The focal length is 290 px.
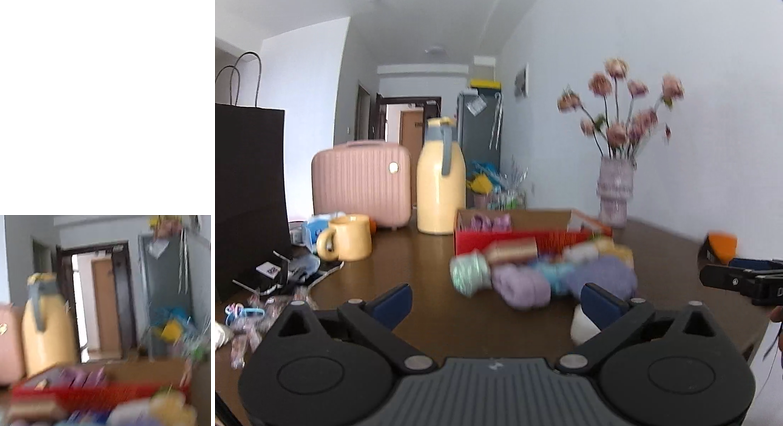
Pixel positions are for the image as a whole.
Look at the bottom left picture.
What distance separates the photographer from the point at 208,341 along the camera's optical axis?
7.185 feet

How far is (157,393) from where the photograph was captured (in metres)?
0.434

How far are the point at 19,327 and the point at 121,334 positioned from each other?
14.089ft

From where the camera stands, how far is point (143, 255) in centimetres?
323.1

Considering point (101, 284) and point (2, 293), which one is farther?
point (101, 284)

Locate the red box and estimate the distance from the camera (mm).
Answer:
[99, 393], 459 mm

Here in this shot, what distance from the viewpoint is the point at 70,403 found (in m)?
0.473

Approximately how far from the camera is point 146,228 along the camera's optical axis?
15.599ft

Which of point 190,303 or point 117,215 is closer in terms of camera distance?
point 190,303

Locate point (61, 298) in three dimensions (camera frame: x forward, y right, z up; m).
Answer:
(0.774, -0.118, 0.061)

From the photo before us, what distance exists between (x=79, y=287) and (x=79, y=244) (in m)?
0.825

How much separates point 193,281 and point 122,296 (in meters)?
2.067

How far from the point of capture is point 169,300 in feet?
10.564

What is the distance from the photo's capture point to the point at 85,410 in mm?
465

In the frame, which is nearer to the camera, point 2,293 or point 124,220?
point 2,293

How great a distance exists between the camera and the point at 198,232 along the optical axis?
2320mm

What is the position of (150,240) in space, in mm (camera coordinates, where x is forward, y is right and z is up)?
(3193, 512, 927)

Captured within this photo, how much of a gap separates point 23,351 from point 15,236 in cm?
279.0
